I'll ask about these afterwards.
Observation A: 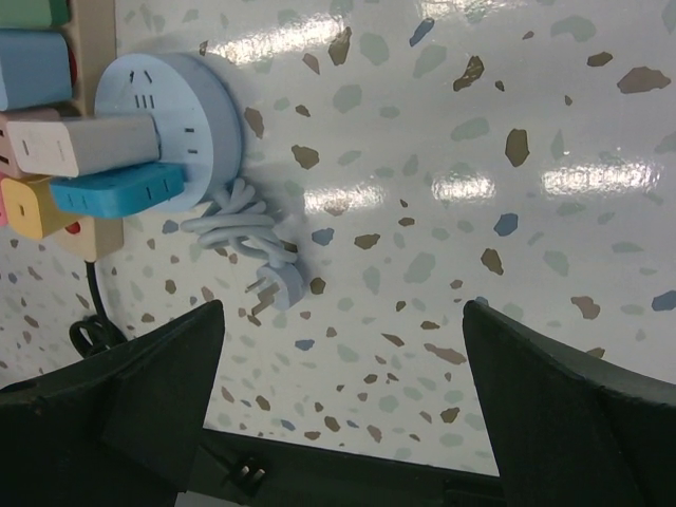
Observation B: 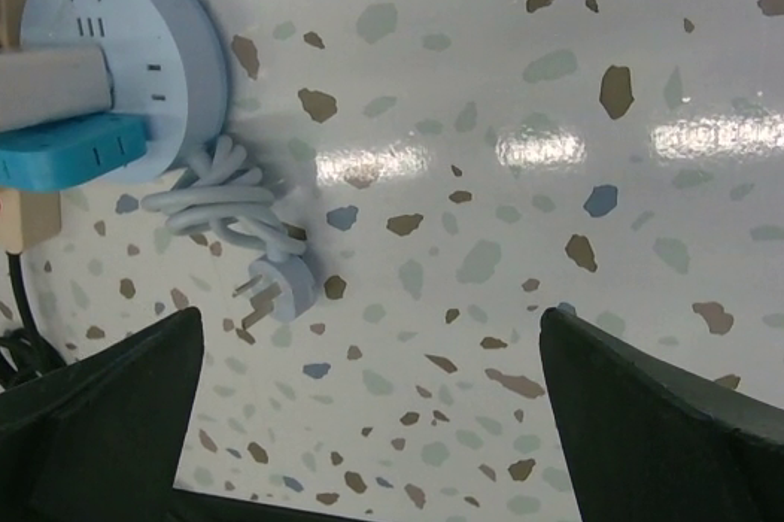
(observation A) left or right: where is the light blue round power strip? left
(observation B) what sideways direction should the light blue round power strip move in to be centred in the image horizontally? right
